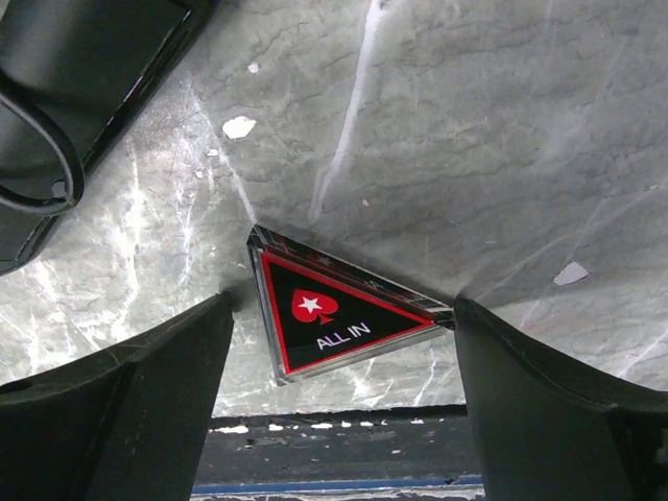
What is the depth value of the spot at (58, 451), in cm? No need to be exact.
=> 7 centimetres.
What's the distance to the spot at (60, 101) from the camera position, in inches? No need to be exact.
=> 3 inches.
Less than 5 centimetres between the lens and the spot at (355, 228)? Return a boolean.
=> False
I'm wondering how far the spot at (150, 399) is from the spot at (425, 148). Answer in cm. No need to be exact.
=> 8 centimetres.
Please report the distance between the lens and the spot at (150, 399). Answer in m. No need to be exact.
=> 0.10 metres.
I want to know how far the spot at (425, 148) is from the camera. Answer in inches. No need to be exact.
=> 4 inches.
